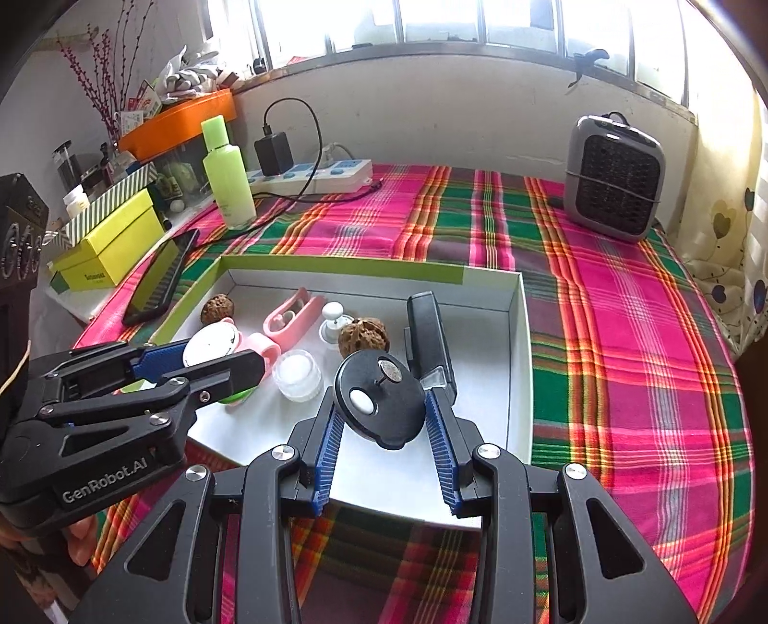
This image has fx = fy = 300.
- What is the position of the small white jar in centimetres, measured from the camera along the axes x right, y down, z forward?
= (-4.6, 2.9, 15.9)
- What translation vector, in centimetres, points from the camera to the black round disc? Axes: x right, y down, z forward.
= (-0.1, 2.9, 10.8)
